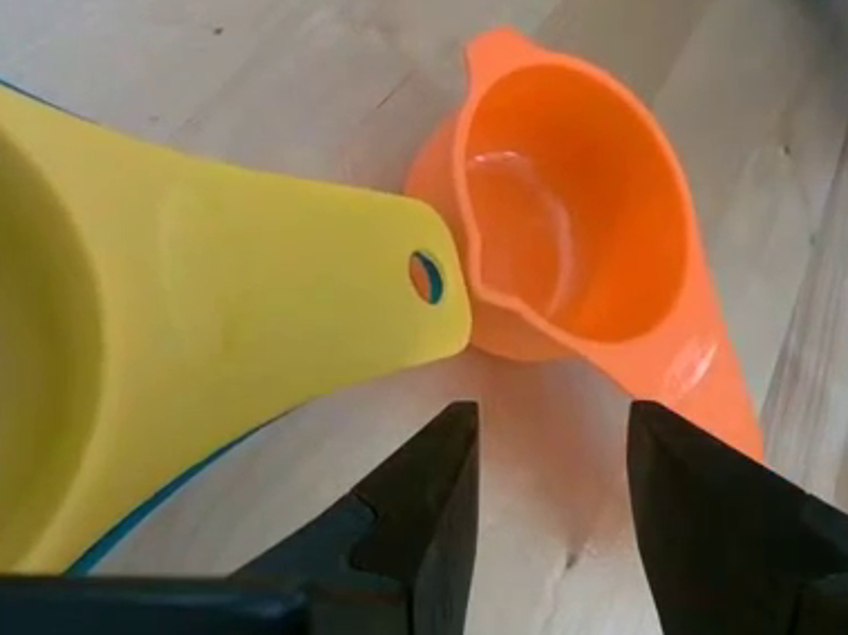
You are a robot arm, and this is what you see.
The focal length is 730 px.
Q1. The orange measuring cup seen at (549, 175) is the target. Which way does the yellow cup seen at (186, 287) have to move in the image to reach it, right or left?
A1. Right.

Q2. Okay, so there's the yellow cup seen at (186, 287). Is the orange measuring cup seen at (549, 175) closer to the camera than that, or farther?
A2. Farther.

Q3. The yellow cup seen at (186, 287) is the goal: which vertical direction on screen gets the orange measuring cup seen at (549, 175) there?
A3. Down.

